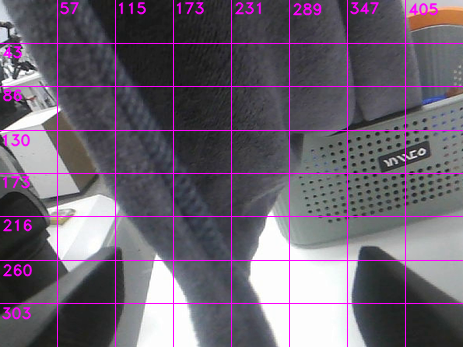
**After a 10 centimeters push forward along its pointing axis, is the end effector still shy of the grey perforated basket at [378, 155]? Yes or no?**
Yes.

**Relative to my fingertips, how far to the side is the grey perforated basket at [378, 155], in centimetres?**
right 13.9

